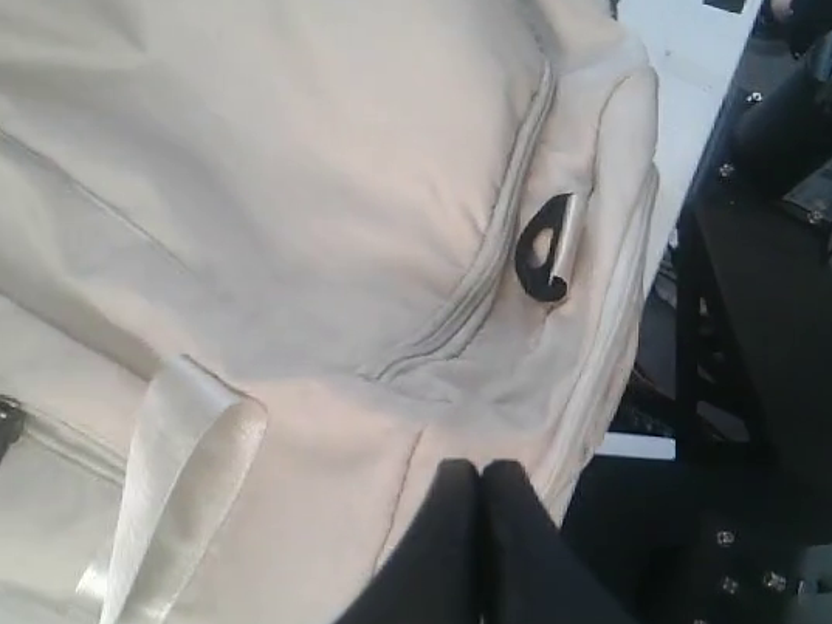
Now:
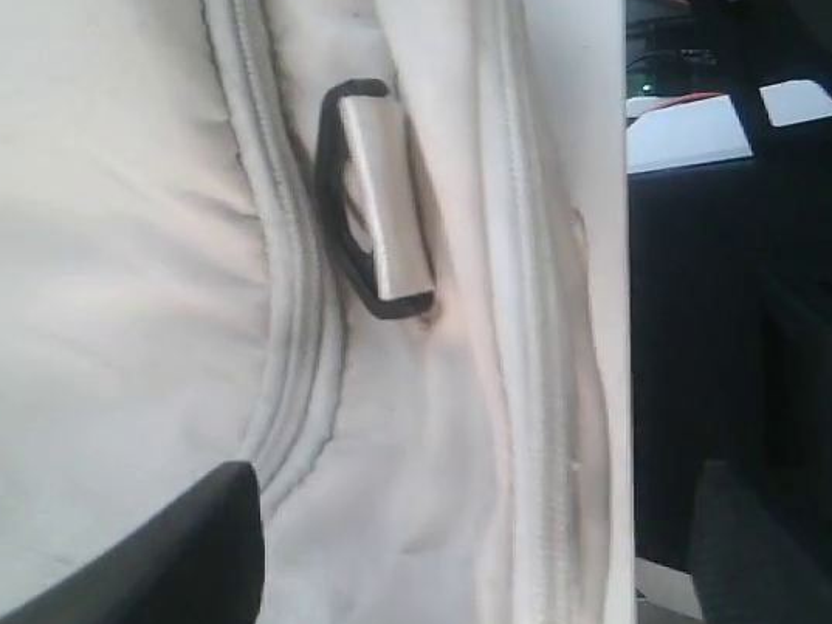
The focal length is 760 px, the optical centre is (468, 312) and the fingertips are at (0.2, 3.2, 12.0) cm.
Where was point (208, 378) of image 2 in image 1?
[405, 302]
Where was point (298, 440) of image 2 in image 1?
[443, 346]
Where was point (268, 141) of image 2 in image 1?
[511, 206]
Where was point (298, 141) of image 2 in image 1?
[518, 213]
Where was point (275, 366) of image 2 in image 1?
[448, 308]
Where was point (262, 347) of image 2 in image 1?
[445, 299]
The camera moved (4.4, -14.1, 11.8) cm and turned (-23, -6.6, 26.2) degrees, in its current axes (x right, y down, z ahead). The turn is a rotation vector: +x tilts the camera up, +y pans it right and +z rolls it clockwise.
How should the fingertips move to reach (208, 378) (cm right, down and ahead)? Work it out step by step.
In image 1: (405, 302)
Lens distortion: small
Without the rotation = (405, 302) rotated by (23, 6.6, -26.2) degrees = (418, 1)
Parallax in y = 1 - 378 = -377 px
Pixels from centre = 1 - 312 = -311 px
Depth = (focal length * move down - pixels from centre * move ahead) / parallax = (760 * (-14.1) - (-311) * 11.8) / (-377) = (-10716 - (-3669.8)) / (-377) = -7046.2 / (-377) = 18.7 cm
Right of the camera = (x - centre x) * depth / focal length = (208 - 468) * 18.7 / 760 = -6.4 cm
Down from the camera = (y - centre y) * depth / focal length = (378 - 312) * 18.7 / 760 = 1.6 cm
From the fingertips = (right, down, depth) - fingertips = (-6.4, 1.6, 18.7) - (0.2, 3.2, 12.0) = (-6.6, -1.6, 6.7) cm
Between the fingers? no
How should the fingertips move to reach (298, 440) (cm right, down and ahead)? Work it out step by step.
In image 1: (443, 346)
Lens distortion: small
Without the rotation = (443, 346) rotated by (23, 6.6, -26.2) degrees = (476, 27)
Parallax in y = 27 - 440 = -413 px
Pixels from centre = 27 - 312 = -285 px
Depth = (focal length * move down - pixels from centre * move ahead) / parallax = (760 * (-14.1) - (-285) * 11.8) / (-413) = (-10716 - (-3363)) / (-413) = -7353 / (-413) = 17.8 cm
Right of the camera = (x - centre x) * depth / focal length = (298 - 468) * 17.8 / 760 = -4.0 cm
Down from the camera = (y - centre y) * depth / focal length = (440 - 312) * 17.8 / 760 = 3.0 cm
From the fingertips = (right, down, depth) - fingertips = (-4.0, 3.0, 17.8) - (0.2, 3.2, 12.0) = (-4.2, -0.2, 5.8) cm
Between the fingers? no
